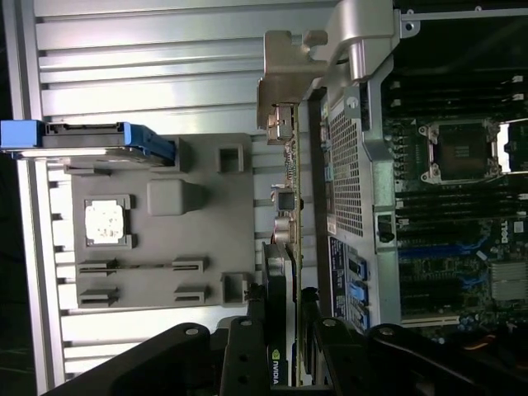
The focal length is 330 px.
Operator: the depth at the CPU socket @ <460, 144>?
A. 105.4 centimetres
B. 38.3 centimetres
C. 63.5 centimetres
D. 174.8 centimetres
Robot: B
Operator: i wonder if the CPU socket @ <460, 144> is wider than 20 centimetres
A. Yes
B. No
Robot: B
